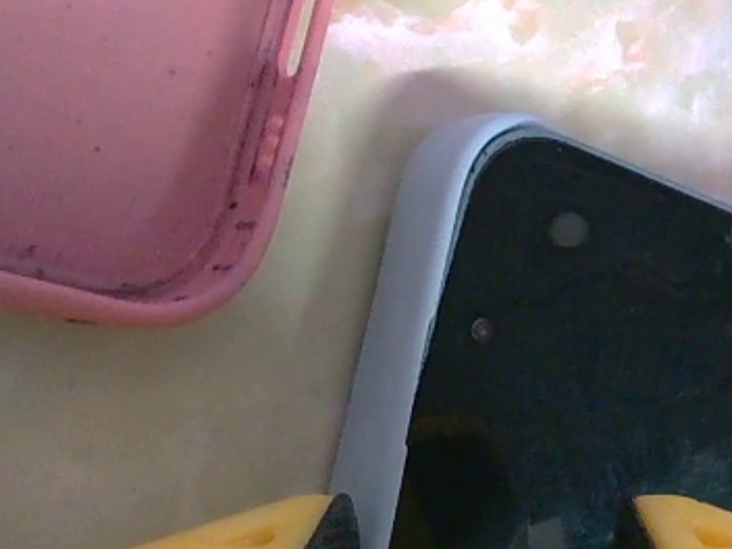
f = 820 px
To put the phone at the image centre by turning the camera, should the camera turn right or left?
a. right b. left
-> a.
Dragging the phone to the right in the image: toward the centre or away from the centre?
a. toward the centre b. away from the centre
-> b.
